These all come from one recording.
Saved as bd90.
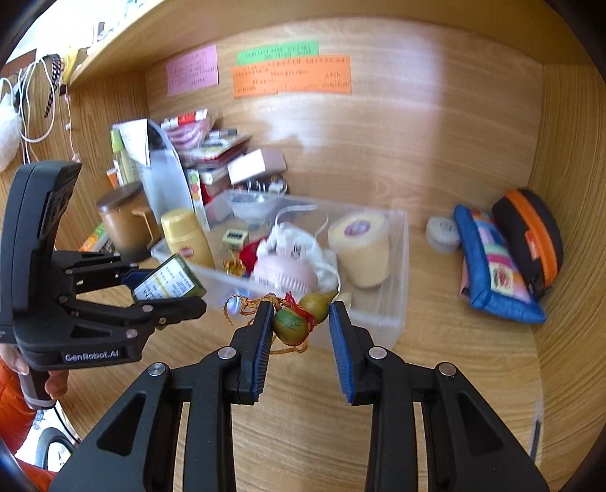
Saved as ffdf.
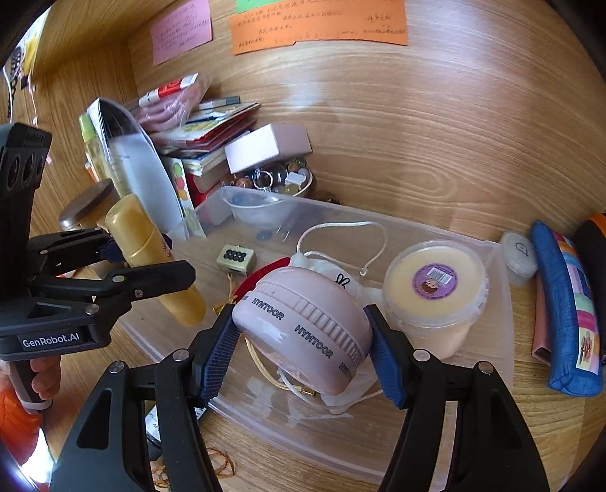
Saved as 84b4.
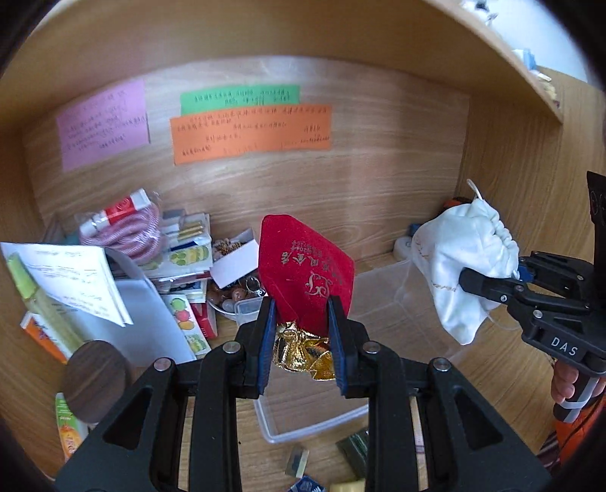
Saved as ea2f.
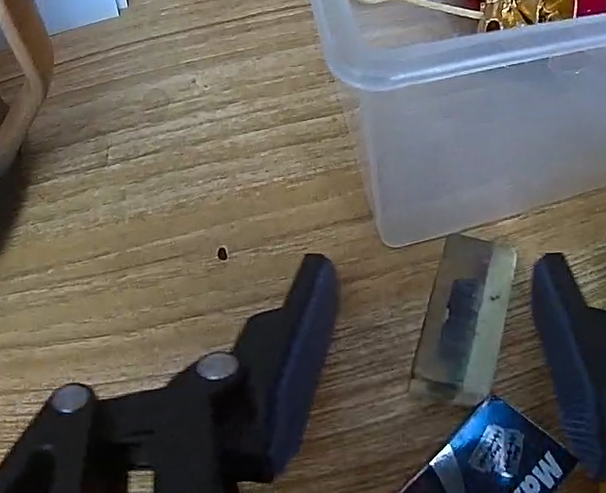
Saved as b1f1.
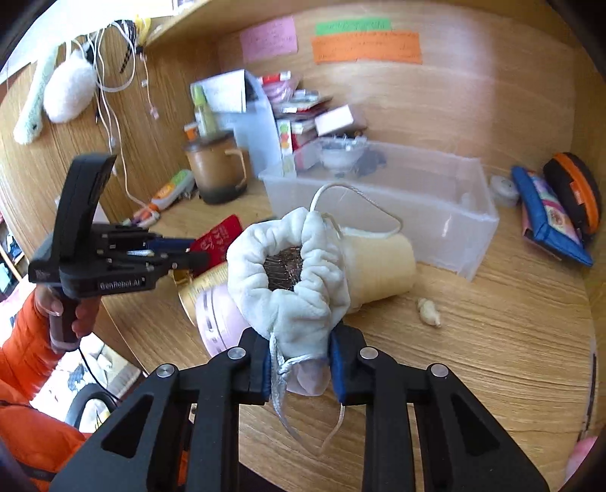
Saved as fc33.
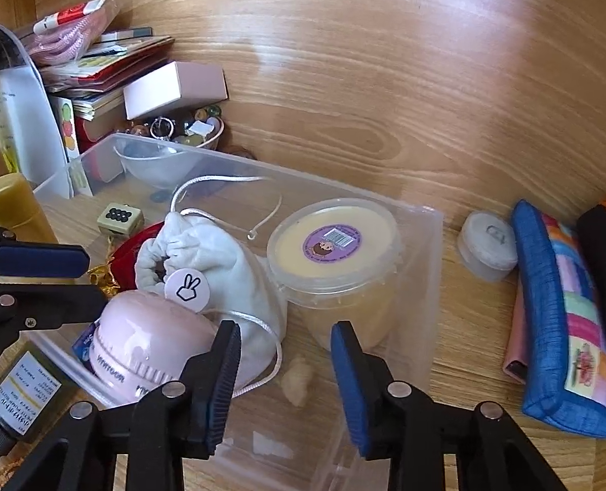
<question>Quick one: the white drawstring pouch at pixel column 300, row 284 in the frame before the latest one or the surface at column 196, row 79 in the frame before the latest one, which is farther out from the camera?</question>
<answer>the surface at column 196, row 79 in the frame before the latest one</answer>
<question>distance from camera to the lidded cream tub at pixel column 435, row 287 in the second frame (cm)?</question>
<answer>approx. 11.9 cm</answer>
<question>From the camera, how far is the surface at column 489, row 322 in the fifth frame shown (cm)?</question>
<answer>approx. 15.4 cm</answer>
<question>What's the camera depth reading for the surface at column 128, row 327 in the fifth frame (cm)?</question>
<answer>approx. 20.5 cm</answer>
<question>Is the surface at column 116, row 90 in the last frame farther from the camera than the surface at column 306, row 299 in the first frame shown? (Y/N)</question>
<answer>Y</answer>
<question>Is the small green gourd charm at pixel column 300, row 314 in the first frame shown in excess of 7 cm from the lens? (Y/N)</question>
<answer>Y</answer>
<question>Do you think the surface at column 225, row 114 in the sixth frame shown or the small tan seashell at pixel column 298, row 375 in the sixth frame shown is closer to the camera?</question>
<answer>the small tan seashell at pixel column 298, row 375 in the sixth frame shown</answer>
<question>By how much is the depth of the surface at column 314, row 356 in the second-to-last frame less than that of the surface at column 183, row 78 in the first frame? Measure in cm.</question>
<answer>25.4 cm</answer>
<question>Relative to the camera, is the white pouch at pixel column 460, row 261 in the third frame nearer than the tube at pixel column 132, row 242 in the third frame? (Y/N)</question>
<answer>Y</answer>
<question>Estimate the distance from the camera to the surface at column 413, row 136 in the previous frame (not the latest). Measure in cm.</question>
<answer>approx. 35.8 cm</answer>
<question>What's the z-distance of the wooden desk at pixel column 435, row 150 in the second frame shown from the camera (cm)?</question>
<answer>approx. 20.3 cm</answer>
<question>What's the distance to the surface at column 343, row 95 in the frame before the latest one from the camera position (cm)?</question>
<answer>approx. 37.7 cm</answer>
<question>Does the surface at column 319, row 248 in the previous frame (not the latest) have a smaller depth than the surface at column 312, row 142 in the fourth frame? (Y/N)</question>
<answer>Y</answer>
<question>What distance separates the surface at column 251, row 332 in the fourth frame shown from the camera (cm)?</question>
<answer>approx. 9.9 cm</answer>
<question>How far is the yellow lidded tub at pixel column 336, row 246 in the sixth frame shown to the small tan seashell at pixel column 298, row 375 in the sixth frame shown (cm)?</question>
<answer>approx. 8.2 cm</answer>
